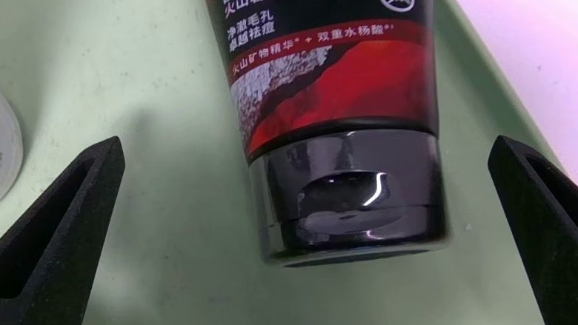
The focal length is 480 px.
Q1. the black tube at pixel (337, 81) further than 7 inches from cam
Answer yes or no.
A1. no

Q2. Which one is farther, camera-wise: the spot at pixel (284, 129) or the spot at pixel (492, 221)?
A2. the spot at pixel (492, 221)

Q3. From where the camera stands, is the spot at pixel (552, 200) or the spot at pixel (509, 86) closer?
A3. the spot at pixel (552, 200)

